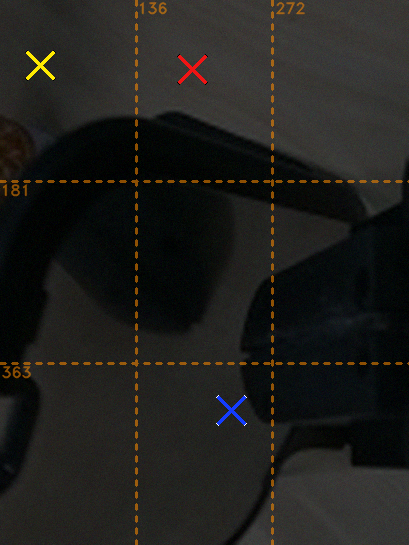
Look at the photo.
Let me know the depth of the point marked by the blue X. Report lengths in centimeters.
14.8 cm
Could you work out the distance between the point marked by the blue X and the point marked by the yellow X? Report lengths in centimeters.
29.9 cm
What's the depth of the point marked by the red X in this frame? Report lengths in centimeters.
32.1 cm
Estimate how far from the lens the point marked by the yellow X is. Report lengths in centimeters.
40.8 cm
